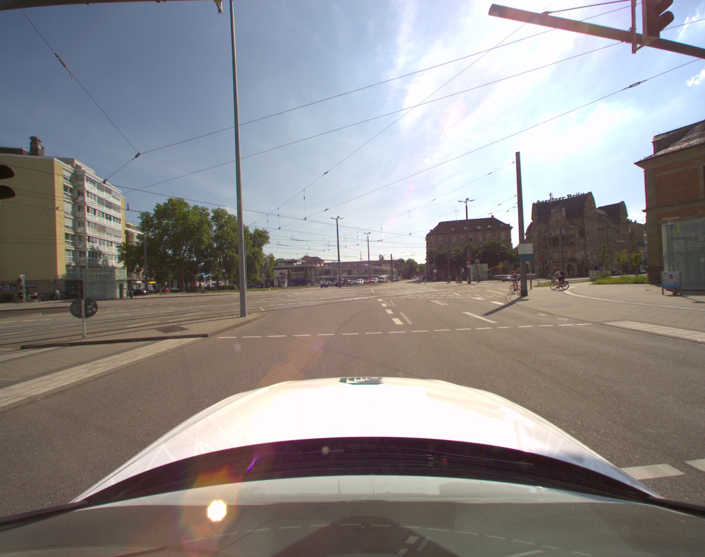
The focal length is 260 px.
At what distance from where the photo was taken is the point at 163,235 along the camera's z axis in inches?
2143

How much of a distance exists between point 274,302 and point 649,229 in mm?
32990

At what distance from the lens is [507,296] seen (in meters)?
19.8

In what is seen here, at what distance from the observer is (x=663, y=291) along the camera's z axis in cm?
1562

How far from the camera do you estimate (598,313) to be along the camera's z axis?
1032 cm

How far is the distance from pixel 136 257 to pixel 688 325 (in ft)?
220

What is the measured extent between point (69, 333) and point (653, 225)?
3928 centimetres

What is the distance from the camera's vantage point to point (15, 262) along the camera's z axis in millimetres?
41200

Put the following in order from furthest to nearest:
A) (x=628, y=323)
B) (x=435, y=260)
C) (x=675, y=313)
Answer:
1. (x=435, y=260)
2. (x=675, y=313)
3. (x=628, y=323)

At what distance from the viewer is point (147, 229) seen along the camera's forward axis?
176 ft

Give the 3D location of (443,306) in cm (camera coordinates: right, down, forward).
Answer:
(478, 159, 1466)

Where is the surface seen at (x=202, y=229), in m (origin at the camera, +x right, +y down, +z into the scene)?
(-30.78, -9.23, 52.42)

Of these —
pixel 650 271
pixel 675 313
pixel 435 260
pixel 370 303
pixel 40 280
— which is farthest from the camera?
pixel 435 260

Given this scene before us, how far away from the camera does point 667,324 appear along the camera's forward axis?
7848 millimetres

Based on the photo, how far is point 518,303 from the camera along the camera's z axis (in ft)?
49.3

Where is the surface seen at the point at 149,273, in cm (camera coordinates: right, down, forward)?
(-3995, -68, 5070)

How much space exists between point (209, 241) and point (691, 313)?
68491mm

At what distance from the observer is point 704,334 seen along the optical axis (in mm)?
6528

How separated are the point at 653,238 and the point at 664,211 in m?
2.23

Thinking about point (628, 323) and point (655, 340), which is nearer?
point (655, 340)

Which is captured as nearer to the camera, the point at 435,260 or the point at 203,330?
the point at 203,330

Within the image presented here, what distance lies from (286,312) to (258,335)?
17.0ft

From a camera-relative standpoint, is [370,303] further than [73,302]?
Yes
